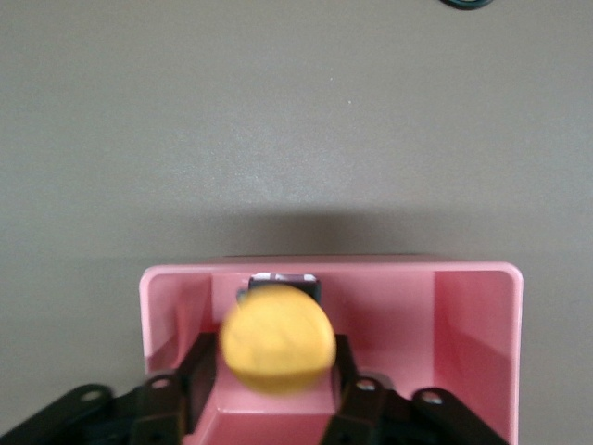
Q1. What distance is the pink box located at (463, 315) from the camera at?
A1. 174mm.

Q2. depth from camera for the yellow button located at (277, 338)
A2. 128mm.

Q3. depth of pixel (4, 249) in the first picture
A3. 207mm.

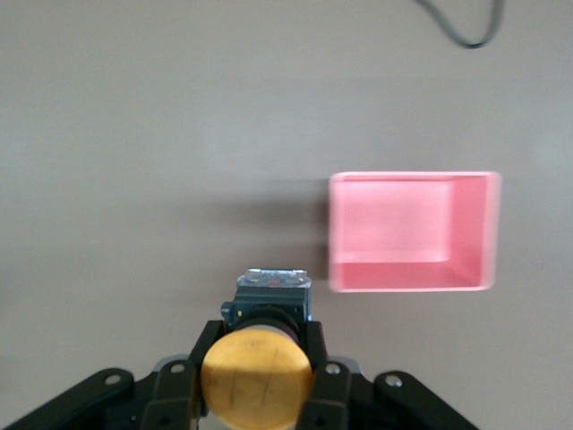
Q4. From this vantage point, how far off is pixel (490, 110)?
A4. 366mm.

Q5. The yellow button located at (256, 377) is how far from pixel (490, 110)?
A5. 377mm.

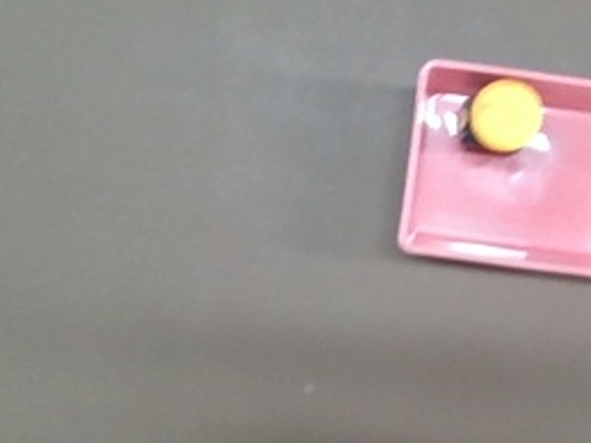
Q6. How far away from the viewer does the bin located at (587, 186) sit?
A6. 554mm.

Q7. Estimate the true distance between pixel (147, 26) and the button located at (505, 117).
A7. 241mm.

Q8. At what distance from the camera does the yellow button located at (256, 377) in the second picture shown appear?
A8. 114mm.

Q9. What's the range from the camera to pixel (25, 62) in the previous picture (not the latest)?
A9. 351mm.

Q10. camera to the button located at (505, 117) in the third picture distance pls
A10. 483mm.

